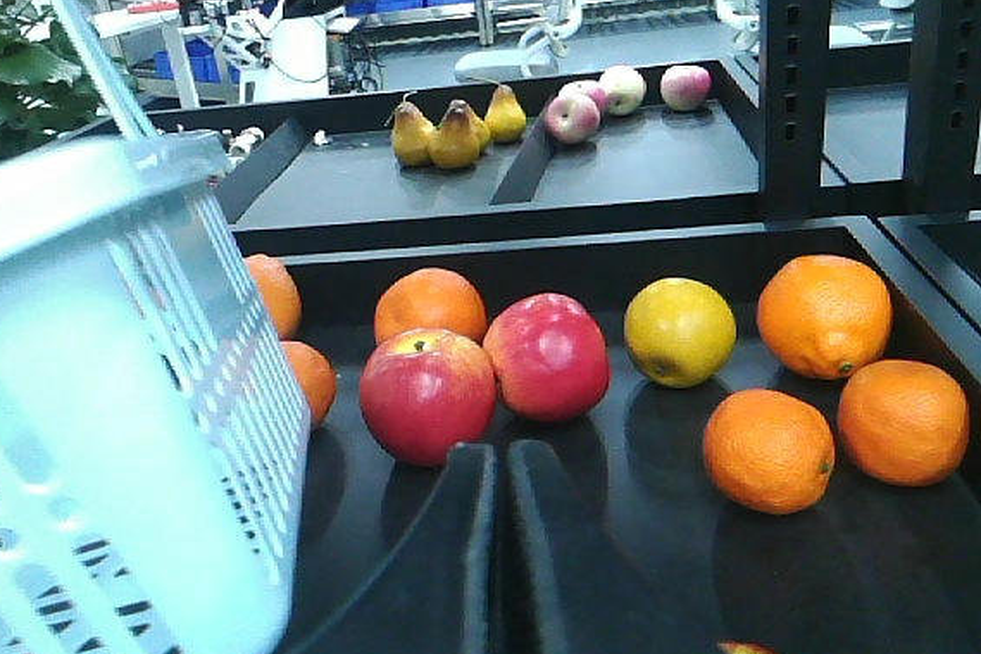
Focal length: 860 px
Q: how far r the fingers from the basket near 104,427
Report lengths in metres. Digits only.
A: 0.185
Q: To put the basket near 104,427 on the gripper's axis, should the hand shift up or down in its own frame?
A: down
